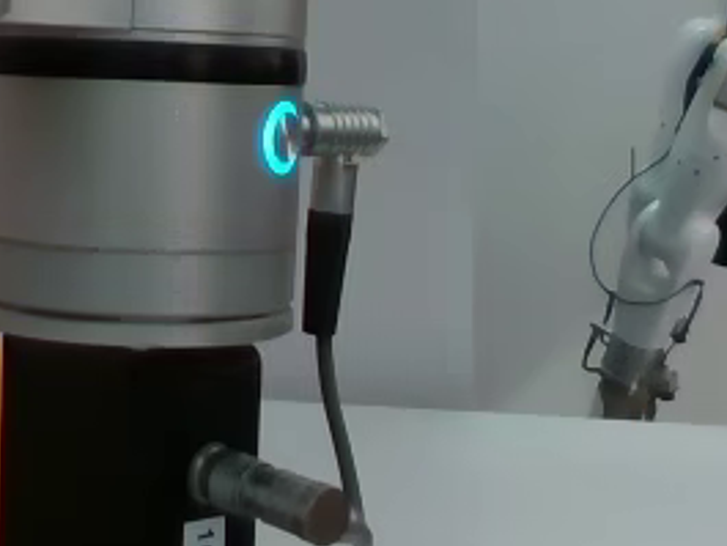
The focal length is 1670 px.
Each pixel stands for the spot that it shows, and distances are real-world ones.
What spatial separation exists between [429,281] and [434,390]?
0.054 m

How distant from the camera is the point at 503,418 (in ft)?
2.577

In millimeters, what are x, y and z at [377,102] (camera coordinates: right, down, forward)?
(7, -82, 808)

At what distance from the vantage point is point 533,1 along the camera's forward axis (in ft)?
7.422

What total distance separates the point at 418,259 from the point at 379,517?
0.647 feet

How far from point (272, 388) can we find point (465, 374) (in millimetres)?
94

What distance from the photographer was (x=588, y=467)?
719mm

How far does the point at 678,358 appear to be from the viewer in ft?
8.036

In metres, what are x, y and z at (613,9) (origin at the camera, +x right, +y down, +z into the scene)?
(0.325, -0.348, 2.249)

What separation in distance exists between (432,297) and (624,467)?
144 mm

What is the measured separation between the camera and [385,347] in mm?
830

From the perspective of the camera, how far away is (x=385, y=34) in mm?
803

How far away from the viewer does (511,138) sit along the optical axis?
2306 mm

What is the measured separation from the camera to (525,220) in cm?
232.9

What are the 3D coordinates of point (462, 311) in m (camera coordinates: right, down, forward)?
(0.047, 0.018, 0.824)

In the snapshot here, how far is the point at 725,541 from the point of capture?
63.7 centimetres
